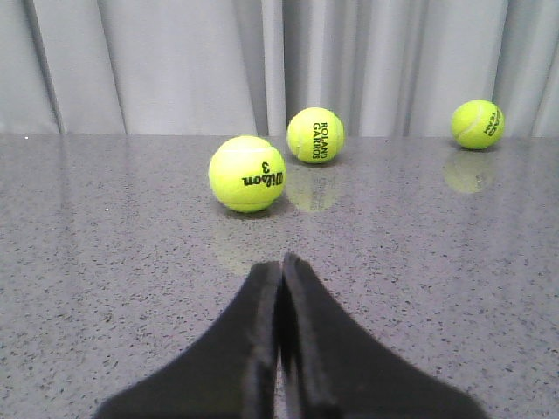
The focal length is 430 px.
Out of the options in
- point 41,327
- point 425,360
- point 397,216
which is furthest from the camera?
point 397,216

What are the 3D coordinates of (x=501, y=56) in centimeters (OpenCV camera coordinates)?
(30.8, -18.9, 60.4)

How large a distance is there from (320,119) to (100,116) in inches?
13.36

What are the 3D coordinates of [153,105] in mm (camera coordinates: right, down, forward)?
(-183, -126, 624)

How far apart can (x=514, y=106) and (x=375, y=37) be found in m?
0.228

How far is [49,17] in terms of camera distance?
56.7cm

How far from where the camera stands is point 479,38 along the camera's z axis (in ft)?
1.908

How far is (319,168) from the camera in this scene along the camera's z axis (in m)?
0.500

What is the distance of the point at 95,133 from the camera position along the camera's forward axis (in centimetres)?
63.9

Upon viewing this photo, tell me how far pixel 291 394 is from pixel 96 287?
21.5cm

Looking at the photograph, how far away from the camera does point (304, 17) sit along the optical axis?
591 mm

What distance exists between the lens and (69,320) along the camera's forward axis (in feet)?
0.809

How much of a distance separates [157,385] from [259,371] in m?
0.014

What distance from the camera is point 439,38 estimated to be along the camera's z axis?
0.591 meters

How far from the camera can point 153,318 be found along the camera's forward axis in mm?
249

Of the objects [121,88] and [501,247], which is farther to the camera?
[121,88]

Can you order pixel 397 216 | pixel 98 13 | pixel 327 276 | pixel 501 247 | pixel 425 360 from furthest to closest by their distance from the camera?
pixel 98 13
pixel 397 216
pixel 501 247
pixel 327 276
pixel 425 360

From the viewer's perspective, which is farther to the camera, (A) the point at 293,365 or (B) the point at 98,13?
(B) the point at 98,13

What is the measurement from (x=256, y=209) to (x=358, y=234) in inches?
3.50

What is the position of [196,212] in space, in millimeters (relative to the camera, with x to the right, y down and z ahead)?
(-74, 18, 385)

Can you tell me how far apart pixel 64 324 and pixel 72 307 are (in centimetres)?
1.5

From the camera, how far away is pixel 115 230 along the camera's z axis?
1.149 feet

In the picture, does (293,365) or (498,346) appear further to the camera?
(498,346)
